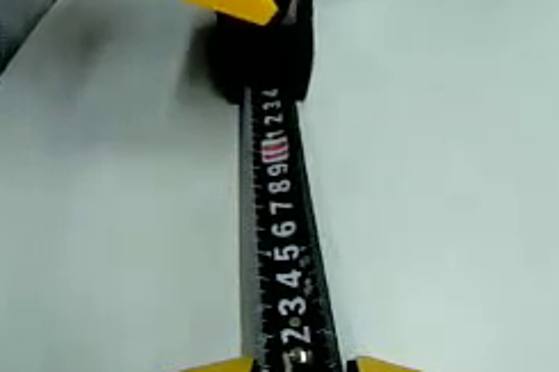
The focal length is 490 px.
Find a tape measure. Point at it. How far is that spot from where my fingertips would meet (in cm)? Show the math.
Where the fingertips would meet: pixel (318, 342), depth ≈ 12.5 cm
Tape measure: pixel (295, 343), depth ≈ 12.2 cm
Forward = object depth − fingertip depth = 12.2 − 12.5 = -0.3 cm
Right of the fingertips ≈ -0.6 cm
Down from the fingertips ≈ -0.1 cm
Total distance = √(forward² + right² + down²) = √((-0.3)² + (-0.6)² + (-0.1)²) = 0.7 cm
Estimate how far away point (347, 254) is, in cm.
16.3
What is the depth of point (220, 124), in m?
0.218
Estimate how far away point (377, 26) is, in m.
0.284
